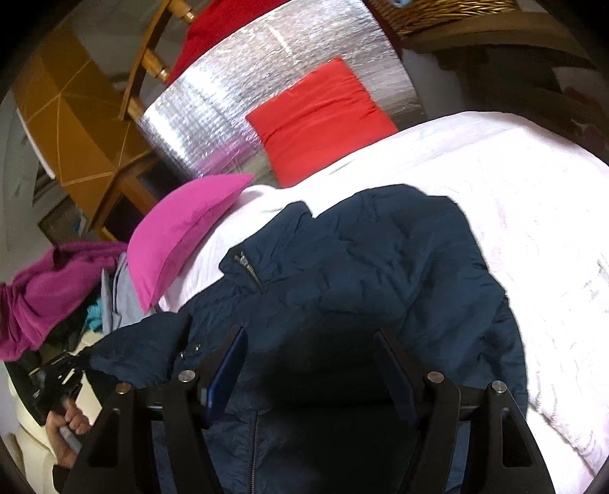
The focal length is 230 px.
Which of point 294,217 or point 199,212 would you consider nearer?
point 294,217

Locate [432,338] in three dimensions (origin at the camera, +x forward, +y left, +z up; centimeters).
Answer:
(12.9, -7.9, -4.6)

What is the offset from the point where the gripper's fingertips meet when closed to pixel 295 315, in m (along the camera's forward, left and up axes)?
(0.110, 0.015, -0.015)

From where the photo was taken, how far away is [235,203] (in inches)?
21.59

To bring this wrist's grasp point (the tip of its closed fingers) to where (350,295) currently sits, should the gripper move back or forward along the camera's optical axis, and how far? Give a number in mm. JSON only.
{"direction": "forward", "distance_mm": 86}

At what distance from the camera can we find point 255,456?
0.153 m

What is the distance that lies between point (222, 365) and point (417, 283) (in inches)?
5.93

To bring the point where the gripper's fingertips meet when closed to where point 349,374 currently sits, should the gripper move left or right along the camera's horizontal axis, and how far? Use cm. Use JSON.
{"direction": "right", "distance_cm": 3.1}

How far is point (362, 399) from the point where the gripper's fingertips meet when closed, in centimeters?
7.8

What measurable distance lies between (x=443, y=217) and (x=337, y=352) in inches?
5.98

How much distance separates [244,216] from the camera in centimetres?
51.6

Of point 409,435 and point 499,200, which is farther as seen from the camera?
point 499,200

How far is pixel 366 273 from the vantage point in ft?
0.711

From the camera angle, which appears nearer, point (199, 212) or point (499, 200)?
point (499, 200)

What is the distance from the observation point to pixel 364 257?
0.755 feet

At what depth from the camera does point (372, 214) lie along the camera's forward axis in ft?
0.835

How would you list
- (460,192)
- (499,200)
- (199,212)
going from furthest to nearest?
(199,212) → (460,192) → (499,200)

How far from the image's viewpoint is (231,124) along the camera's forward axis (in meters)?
0.729

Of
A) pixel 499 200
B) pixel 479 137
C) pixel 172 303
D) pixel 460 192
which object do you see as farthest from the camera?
pixel 172 303

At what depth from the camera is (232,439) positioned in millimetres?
181

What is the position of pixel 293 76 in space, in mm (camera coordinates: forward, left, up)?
(605, 54, 659)

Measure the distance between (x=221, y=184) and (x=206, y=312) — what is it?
288 mm

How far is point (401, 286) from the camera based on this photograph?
181mm

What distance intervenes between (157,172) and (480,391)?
43.45 inches

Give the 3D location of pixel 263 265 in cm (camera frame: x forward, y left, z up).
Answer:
(32.2, 6.3, 0.2)

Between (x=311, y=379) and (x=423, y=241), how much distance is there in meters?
0.151

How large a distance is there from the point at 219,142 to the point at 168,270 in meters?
0.590
